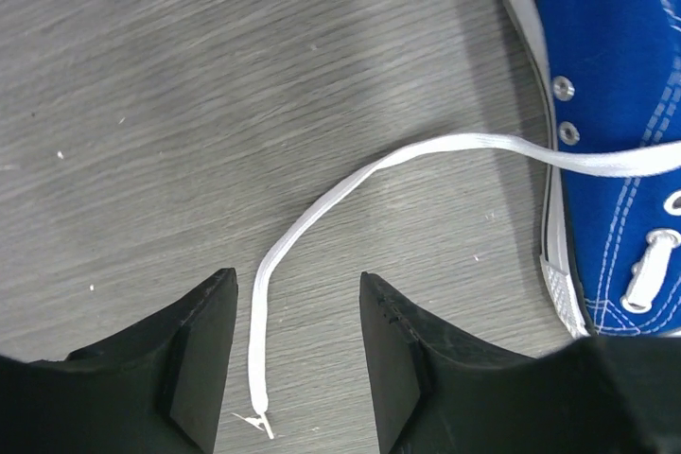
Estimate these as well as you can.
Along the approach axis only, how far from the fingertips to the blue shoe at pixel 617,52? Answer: 3.5 cm
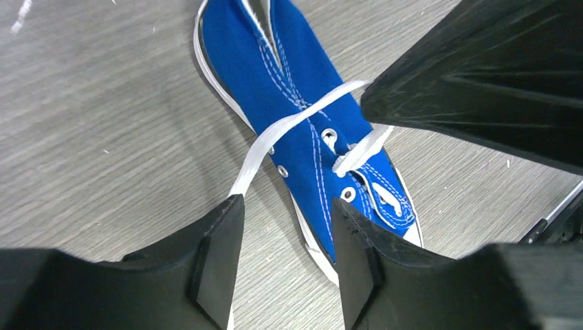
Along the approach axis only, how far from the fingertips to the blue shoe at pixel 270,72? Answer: 4.7 cm
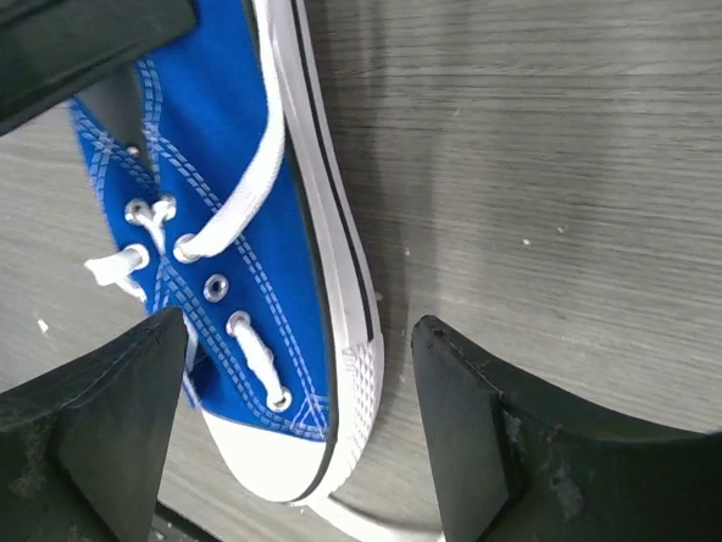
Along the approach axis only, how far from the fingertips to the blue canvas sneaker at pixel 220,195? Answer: 4.8 cm
